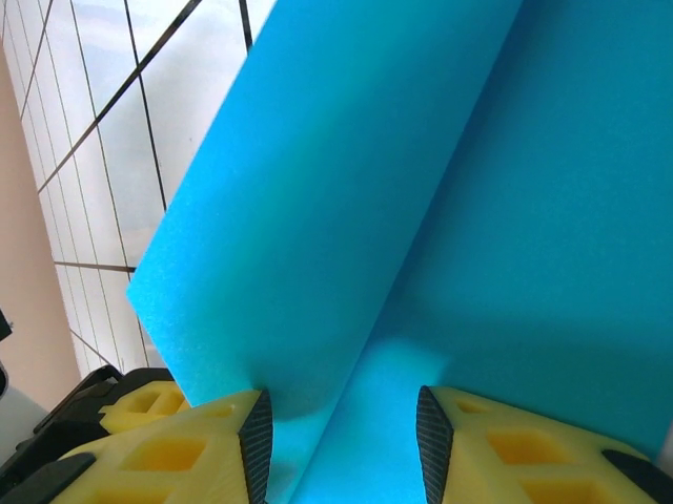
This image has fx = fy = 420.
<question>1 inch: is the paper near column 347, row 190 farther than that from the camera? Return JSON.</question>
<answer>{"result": true}</answer>
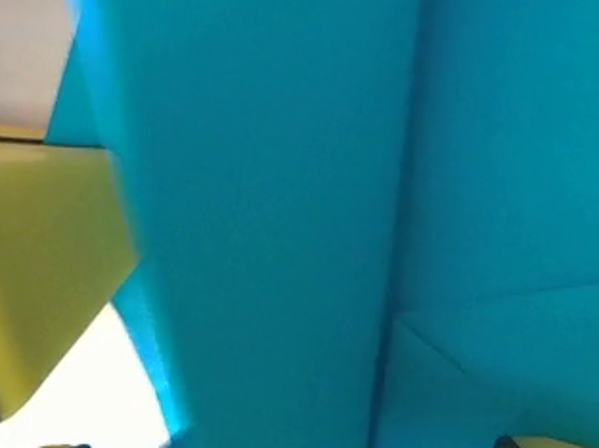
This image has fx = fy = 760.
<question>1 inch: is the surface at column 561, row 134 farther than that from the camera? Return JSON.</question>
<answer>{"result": true}</answer>
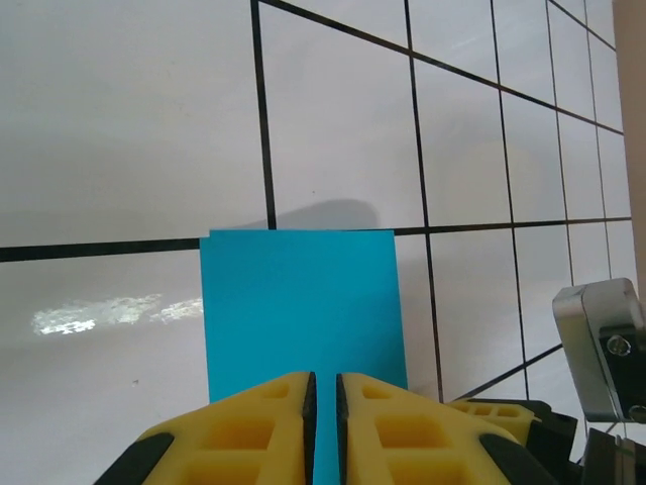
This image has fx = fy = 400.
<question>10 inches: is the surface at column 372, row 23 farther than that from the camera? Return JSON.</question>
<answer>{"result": false}</answer>
